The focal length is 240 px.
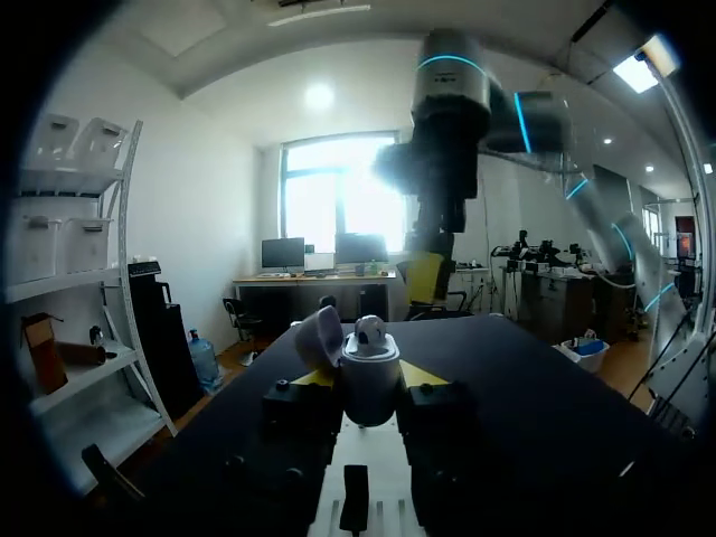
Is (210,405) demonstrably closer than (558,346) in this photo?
Yes

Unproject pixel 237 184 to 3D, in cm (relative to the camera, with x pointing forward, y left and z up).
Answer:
(234.9, 156.0, 106.9)

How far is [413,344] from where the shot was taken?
53.4 cm

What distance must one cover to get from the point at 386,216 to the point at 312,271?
1.114 meters

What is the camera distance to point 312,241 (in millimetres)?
2941

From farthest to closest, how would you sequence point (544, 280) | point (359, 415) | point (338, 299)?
point (338, 299) > point (544, 280) > point (359, 415)

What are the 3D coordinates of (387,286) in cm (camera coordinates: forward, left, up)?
(230.9, -18.5, -12.9)

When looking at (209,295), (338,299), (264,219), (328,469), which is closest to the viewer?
(328,469)

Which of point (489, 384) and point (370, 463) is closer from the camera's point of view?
point (370, 463)

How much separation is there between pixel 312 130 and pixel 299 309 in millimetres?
2224

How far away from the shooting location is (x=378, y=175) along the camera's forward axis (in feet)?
0.746

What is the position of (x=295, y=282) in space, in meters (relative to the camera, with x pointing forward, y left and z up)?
(2.167, 0.692, -0.083)

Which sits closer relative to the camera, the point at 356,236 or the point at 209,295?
the point at 209,295

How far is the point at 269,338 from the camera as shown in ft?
8.046

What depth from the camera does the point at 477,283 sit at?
100.92 inches

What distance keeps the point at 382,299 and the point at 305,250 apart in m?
1.162

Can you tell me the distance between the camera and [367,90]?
5.930ft

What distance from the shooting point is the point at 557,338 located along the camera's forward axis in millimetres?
1359

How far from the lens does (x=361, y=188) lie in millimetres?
2827

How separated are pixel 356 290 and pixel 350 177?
1.447 m

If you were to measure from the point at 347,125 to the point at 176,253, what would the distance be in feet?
7.811

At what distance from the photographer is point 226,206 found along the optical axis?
7.182 feet

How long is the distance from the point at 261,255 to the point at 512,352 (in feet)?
10.066
